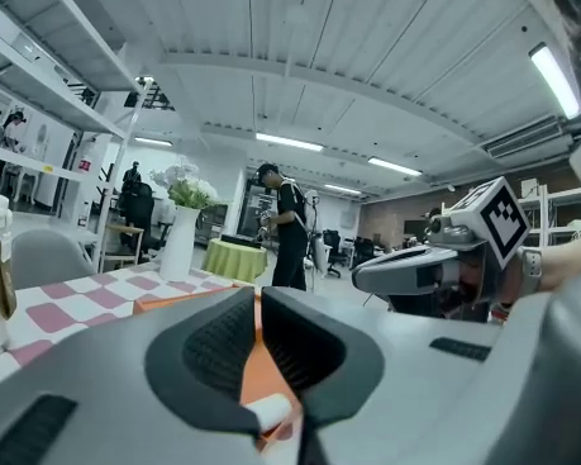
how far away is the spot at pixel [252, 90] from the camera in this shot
91.3 inches
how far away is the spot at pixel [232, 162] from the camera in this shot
165.2 inches
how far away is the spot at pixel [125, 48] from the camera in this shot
37.9 inches
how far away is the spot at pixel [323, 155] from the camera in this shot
158.7 inches
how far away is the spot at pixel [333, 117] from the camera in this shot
111.0 inches
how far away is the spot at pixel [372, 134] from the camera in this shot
123.9 inches
